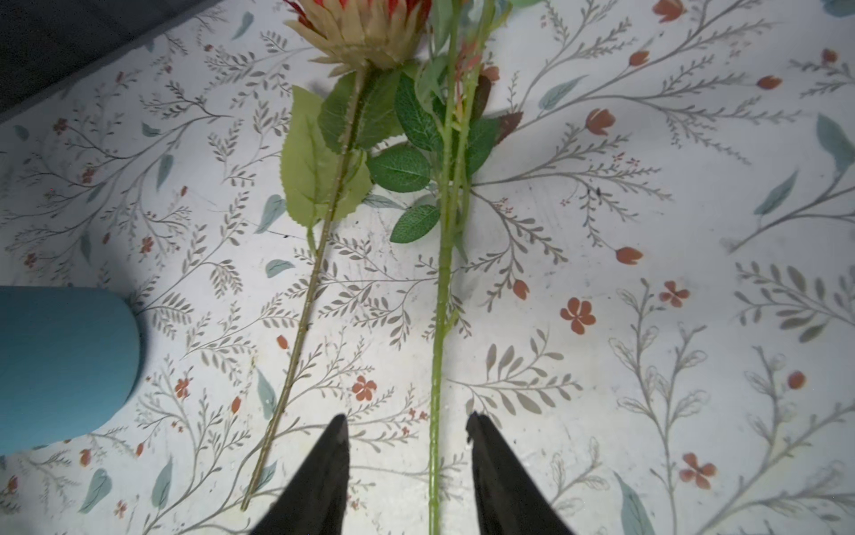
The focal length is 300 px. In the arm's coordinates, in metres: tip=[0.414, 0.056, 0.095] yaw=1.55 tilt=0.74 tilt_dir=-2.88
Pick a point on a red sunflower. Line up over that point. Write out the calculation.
Red sunflower: pixel (361, 32)
Going straight down, the gripper lands at: (441, 390)
Error right in the picture ≈ -0.029 m
Error up in the picture ≈ 0.173 m
Picture right, in the arm's axes = (cos(yaw), sin(yaw)) = (cos(1.55), sin(1.55)) = (0.021, 1.000)
Picture up, in the arm's axes = (-sin(yaw), cos(yaw)) = (-1.000, 0.021)
Move = error right * picture right + error up * picture up = -0.029 * (0.021, 1.000) + 0.173 * (-1.000, 0.021) = (-0.174, -0.025) m
Goal = tip + move = (0.414, 0.056) + (-0.174, -0.025) = (0.240, 0.031) m
Length of the move = sqrt((-0.174)^2 + (-0.025)^2) = 0.176 m
Lined up to begin with (within 0.02 m)? 0.176 >= 0.02, so no
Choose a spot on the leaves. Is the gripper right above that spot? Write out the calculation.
Leaves: pixel (402, 168)
Going straight down, the gripper lands at: (441, 390)
Error right in the picture ≈ -0.020 m
Error up in the picture ≈ 0.124 m
Picture right, in the arm's axes = (cos(yaw), sin(yaw)) = (cos(1.55), sin(1.55)) = (0.021, 1.000)
Picture up, in the arm's axes = (-sin(yaw), cos(yaw)) = (-1.000, 0.021)
Move = error right * picture right + error up * picture up = -0.020 * (0.021, 1.000) + 0.124 * (-1.000, 0.021) = (-0.124, -0.017) m
Goal = tip + move = (0.414, 0.056) + (-0.124, -0.017) = (0.290, 0.039) m
Length of the move = sqrt((-0.124)^2 + (-0.017)^2) = 0.125 m
Lined up (within 0.02 m)? 0.125 >= 0.02, so no
